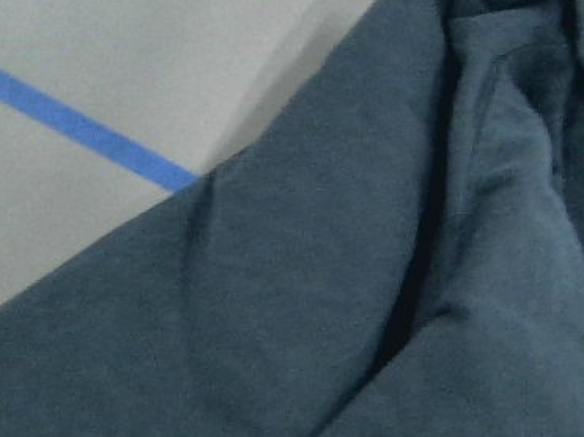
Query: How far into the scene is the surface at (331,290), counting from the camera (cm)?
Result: 20.3 centimetres
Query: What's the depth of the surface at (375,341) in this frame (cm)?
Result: 19.8 centimetres
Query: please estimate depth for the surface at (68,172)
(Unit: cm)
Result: 24.9 centimetres
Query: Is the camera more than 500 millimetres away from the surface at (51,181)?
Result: no
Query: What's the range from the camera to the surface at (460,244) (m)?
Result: 0.201 metres
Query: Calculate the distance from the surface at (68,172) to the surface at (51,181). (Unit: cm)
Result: 0.6 centimetres
